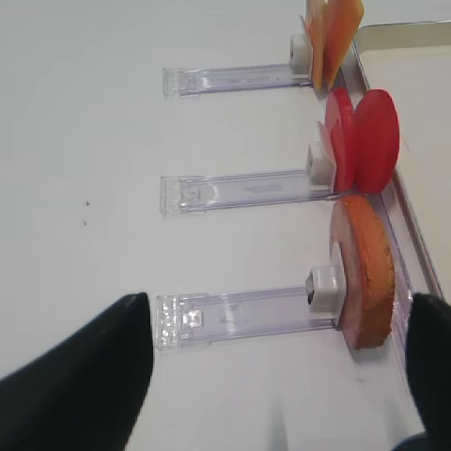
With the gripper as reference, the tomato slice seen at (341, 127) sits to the right.
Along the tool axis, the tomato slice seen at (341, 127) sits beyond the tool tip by 23.5 cm.
